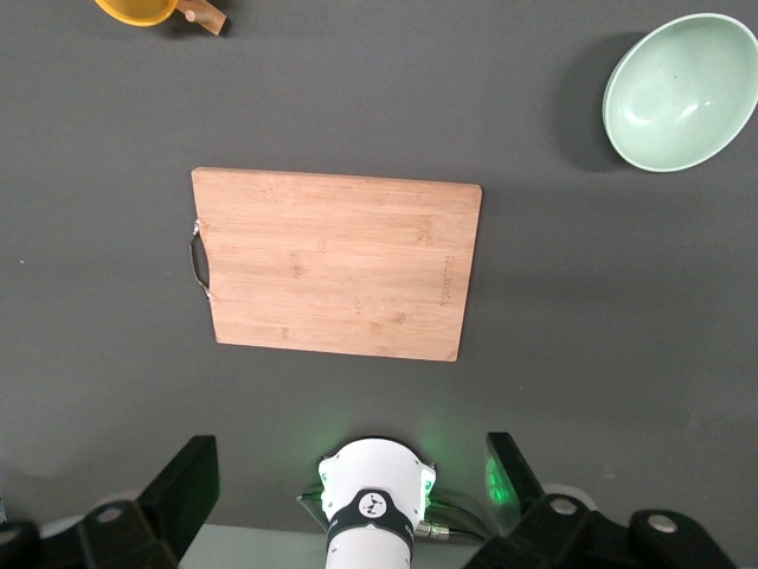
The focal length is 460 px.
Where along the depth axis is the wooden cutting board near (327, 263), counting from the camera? 564 mm
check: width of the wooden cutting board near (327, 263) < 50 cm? yes
